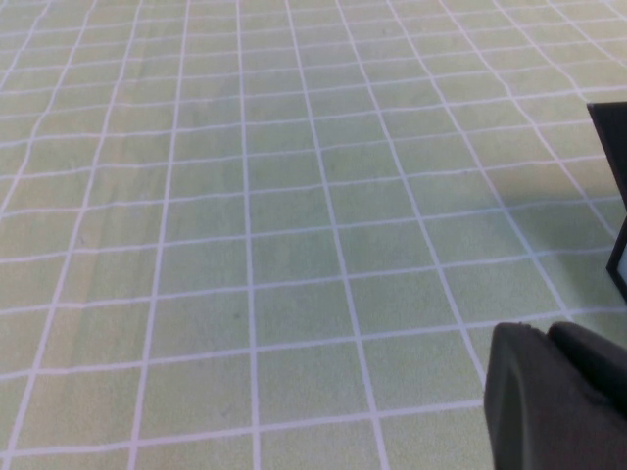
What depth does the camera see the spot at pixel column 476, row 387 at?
25.7 centimetres, roughly.
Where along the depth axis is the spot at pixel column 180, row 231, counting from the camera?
Around 34.2 centimetres.
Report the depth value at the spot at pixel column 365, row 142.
Depth: 40.2 centimetres.
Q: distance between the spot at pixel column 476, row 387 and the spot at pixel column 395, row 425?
My estimate is 4.1 centimetres.
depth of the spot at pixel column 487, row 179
About 36.6 centimetres from the camera.
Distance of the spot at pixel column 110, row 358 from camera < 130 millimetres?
no
